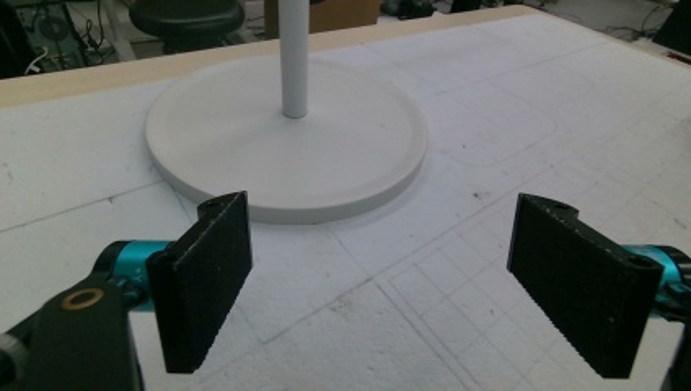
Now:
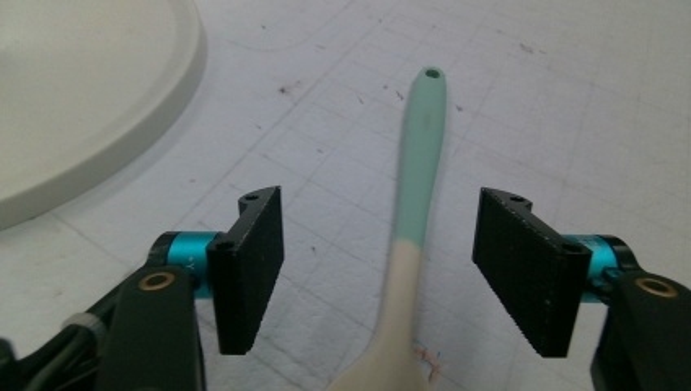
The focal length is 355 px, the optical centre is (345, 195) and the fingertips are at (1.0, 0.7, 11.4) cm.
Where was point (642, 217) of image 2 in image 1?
out of view
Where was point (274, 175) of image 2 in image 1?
[466, 251]
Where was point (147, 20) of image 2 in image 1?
[393, 122]
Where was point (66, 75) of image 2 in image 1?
[342, 144]
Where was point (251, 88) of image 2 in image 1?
[454, 187]
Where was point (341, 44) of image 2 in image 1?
[521, 175]
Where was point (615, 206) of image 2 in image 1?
out of view
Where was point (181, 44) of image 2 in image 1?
[415, 145]
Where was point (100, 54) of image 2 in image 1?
[362, 137]
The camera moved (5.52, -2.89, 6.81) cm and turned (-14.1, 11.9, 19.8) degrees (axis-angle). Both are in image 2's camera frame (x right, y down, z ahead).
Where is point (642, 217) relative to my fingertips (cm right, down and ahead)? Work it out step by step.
Same point in image 1: out of view, so can't triangulate
Estimated depth ≈ 14.7 cm
Right of the camera ≈ 12.5 cm
Down from the camera ≈ 0.9 cm
From the fingertips = (right, down, depth) - fingertips = (12.5, 0.9, 14.7) - (1.0, 0.7, 11.4) = (11.5, 0.2, 3.3) cm
Between the fingers? no
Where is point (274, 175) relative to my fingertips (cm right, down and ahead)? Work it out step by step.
Same point in image 1: (466, 251)
Lens distortion: small
Corrected for the turn = (466, 251) rotated by (14.1, -11.9, -19.8) degrees = (386, 134)
Disparity in x = 386 - 274 = 112 px
Pixels from centre = 386 - 345 = 41 px
Depth = (focal length × move right - pixels from centre × move ahead) / disparity = (355 × 5.52 - 41 × 6.81) / 112 = (1959.6 - 279.21) / 112 = 1680.39 / 112 = 15.0 cm
Right of the camera = (x - centre x) × depth / focal length = (274 - 345) × 15.0 / 355 = -3.0 cm
Down from the camera = (y - centre y) × depth / focal length = (175 - 195) × 15.0 / 355 = -0.8 cm
From the fingertips = (right, down, depth) - fingertips = (-3.0, -0.8, 15.0) - (1.0, 0.7, 11.4) = (-4.0, -1.5, 3.6) cm
Between the fingers? no
